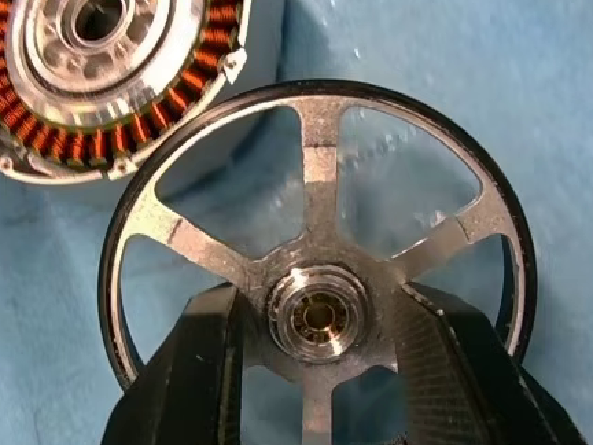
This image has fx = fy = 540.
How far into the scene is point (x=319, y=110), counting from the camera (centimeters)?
~11.4 centimeters
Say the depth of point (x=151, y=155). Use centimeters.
~12.1 centimeters
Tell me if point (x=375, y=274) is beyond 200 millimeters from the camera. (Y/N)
N
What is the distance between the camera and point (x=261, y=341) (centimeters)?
~10.7 centimeters
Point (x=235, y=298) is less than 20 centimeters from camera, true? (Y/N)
Y
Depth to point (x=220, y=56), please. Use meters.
~0.129 meters
